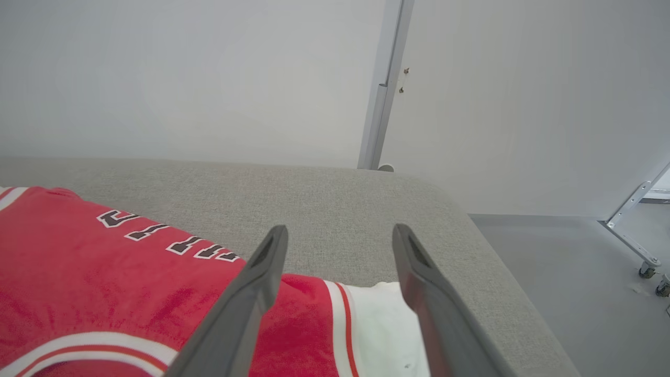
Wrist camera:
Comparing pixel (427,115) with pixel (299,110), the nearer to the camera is pixel (299,110).
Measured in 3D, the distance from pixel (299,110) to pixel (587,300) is 98 cm.
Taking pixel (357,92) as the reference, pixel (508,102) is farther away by 11 cm.
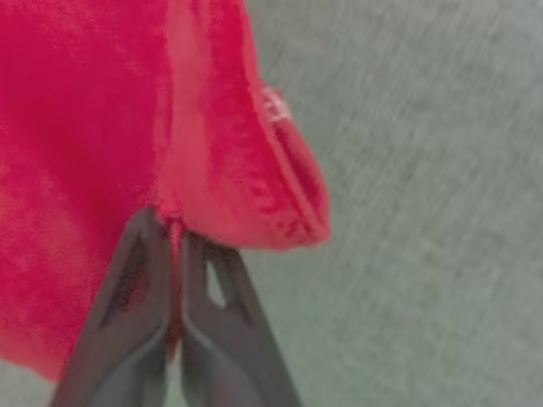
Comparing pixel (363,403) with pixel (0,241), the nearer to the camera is pixel (0,241).
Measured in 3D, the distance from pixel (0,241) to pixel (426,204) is 9 cm.
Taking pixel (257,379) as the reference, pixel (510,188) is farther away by 8 cm.
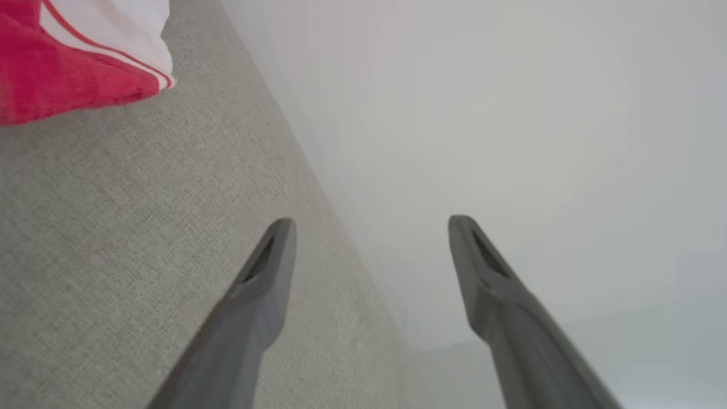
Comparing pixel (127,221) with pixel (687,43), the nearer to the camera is pixel (127,221).
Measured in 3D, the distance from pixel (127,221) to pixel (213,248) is 6 cm.
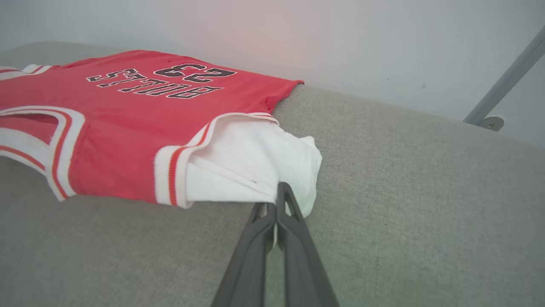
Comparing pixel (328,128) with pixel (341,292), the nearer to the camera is pixel (341,292).
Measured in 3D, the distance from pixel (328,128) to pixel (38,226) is 30 cm.
